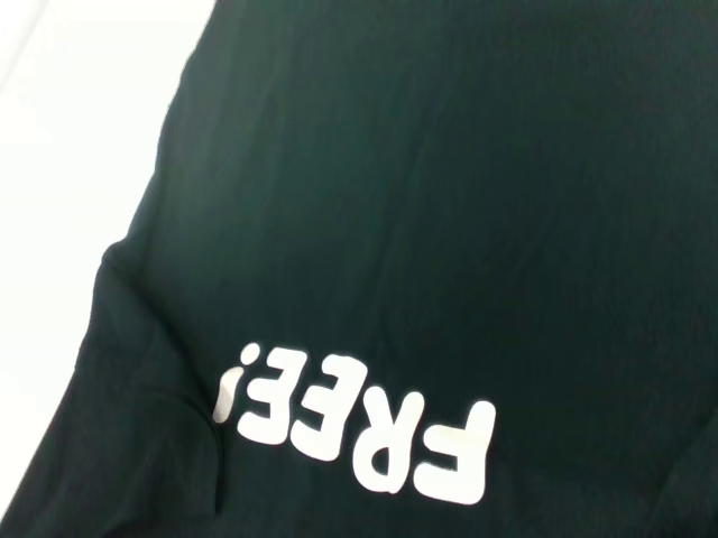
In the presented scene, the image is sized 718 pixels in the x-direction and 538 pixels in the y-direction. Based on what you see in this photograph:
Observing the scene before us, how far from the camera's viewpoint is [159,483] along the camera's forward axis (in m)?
0.393

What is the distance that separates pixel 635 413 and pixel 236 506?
20.6 centimetres

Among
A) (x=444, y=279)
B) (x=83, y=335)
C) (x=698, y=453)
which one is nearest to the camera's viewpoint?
(x=698, y=453)

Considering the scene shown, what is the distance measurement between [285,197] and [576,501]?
255 mm

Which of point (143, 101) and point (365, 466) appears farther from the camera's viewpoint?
point (143, 101)

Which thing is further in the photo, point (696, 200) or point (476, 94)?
point (476, 94)

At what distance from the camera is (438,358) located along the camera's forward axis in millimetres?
328

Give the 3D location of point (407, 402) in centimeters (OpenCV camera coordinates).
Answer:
(2.0, 6.3, 32.6)

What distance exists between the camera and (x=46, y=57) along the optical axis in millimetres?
730

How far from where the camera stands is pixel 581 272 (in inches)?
12.07

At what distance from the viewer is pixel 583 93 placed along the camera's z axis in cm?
34.6

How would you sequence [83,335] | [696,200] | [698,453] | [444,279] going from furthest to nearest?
[83,335], [444,279], [696,200], [698,453]

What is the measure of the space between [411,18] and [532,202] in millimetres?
175

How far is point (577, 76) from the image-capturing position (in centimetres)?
35.3

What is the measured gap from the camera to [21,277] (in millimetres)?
573

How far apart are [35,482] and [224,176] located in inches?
9.39

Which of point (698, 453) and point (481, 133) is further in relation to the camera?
point (481, 133)

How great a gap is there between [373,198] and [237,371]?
12.8 centimetres

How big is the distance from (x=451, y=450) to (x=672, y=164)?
16.1 cm

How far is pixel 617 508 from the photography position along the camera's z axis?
260 millimetres

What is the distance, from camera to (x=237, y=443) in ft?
1.231

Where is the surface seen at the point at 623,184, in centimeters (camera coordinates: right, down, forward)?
(11.8, -4.0, 31.4)

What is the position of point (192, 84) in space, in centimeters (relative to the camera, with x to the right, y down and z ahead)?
(-14.0, -15.1, 55.2)
